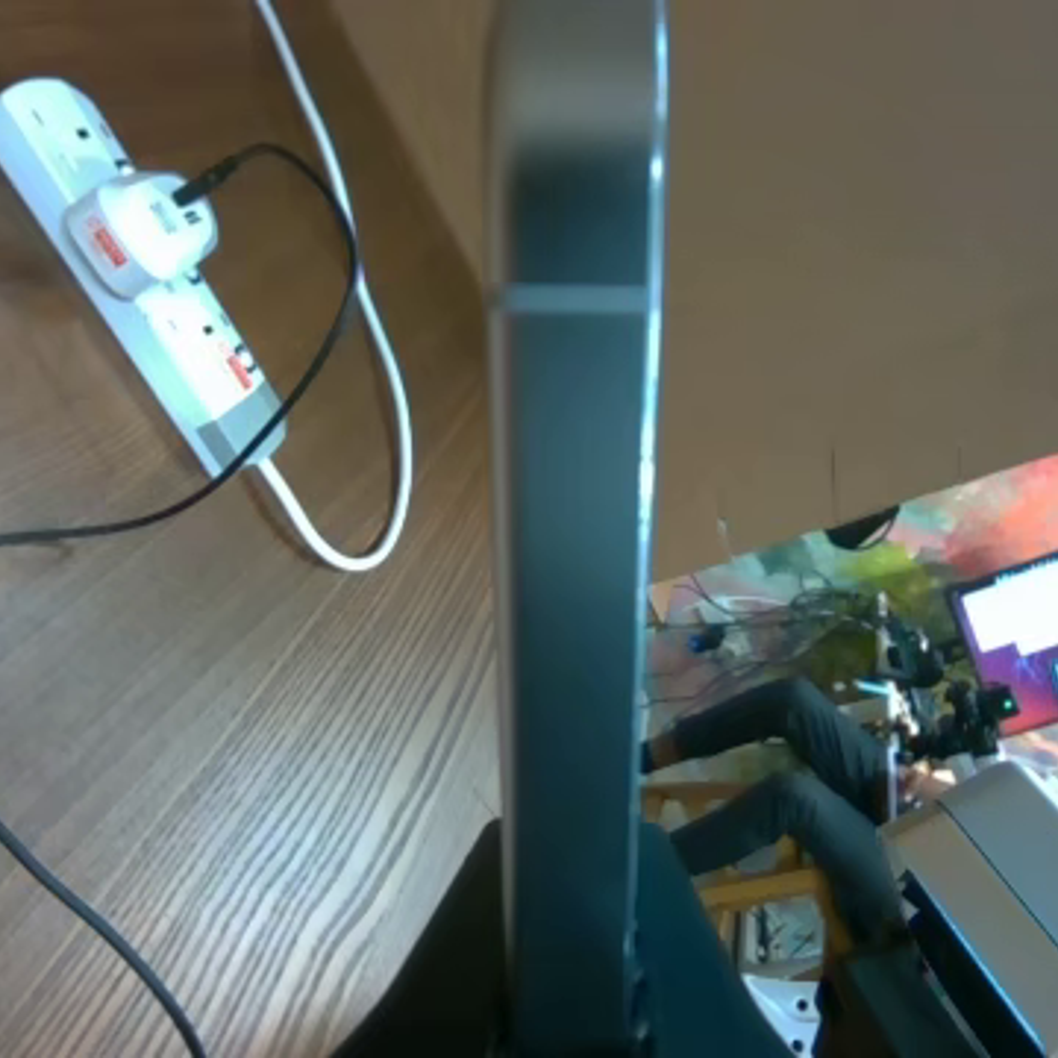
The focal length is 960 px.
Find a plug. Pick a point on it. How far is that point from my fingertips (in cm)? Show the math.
Where the fingertips would meet: pixel (568, 869), depth ~ 9.5 cm
Plug: pixel (142, 233), depth ~ 43.2 cm
Forward = object depth - fingertip depth = 43.2 - 9.5 = 33.7 cm
Right of the fingertips ~ -19.8 cm
Down from the fingertips ~ -17.0 cm
Straight-line distance = sqrt(forward**2 + right**2 + down**2) = sqrt(33.7**2 + (-19.8)**2 + (-17.0)**2) = 42.6 cm
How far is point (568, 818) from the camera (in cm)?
6.0
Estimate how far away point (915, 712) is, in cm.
204.7
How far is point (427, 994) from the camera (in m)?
0.06
